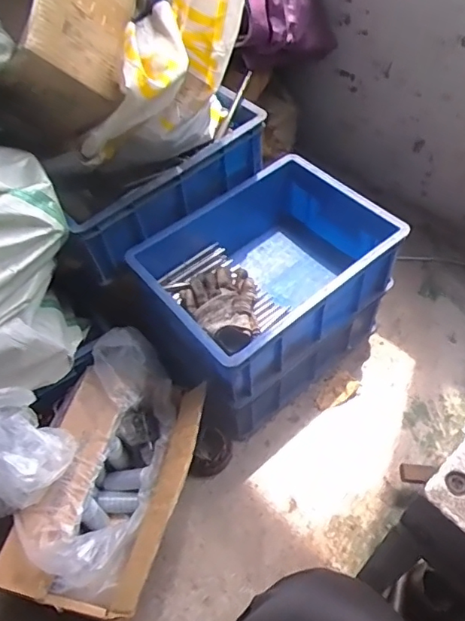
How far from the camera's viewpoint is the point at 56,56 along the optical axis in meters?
0.652

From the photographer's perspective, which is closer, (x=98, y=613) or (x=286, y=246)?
(x=98, y=613)

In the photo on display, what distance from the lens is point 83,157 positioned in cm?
80.0

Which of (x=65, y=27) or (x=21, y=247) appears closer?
(x=65, y=27)

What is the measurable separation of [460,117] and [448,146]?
0.094 meters

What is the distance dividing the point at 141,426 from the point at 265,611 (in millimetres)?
506

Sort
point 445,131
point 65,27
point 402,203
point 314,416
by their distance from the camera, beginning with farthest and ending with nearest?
point 402,203 → point 445,131 → point 314,416 → point 65,27

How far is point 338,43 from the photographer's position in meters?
1.163

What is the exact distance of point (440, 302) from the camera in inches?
44.47

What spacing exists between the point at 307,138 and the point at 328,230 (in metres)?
0.400

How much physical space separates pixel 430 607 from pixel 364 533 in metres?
0.153

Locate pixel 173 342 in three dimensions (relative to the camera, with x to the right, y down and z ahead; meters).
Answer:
(-0.107, 0.058, 0.935)

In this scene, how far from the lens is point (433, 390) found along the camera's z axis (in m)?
1.006

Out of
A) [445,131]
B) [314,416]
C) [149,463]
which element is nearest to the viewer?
[149,463]

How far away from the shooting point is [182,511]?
884 millimetres

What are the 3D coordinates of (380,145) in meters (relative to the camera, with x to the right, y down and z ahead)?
(0.350, -0.389, 1.225)

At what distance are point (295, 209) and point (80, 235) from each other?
446 mm

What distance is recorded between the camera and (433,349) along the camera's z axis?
41.92 inches

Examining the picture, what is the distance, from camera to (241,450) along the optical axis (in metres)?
0.947

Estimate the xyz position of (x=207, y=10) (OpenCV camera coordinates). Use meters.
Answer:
(-0.034, -0.403, 0.692)

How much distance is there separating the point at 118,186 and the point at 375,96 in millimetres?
651

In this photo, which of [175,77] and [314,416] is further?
[314,416]

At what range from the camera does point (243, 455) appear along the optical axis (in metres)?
0.941
